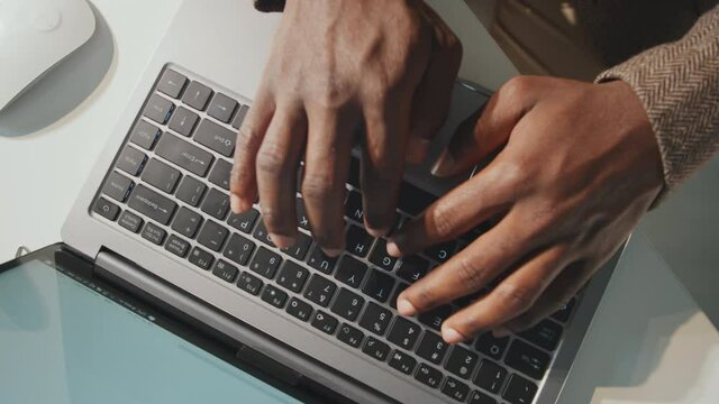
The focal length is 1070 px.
Quick check: how far is the black keycap near (x=184, y=154) from the surface at (x=362, y=293)?
~14.9 cm.
Quick check: how far is the surface at (x=511, y=172) from the surface at (x=1, y=338)?
~32.6 cm.
Is the black keycap near (x=184, y=154) nearer than 55 cm to the camera or not?
No.
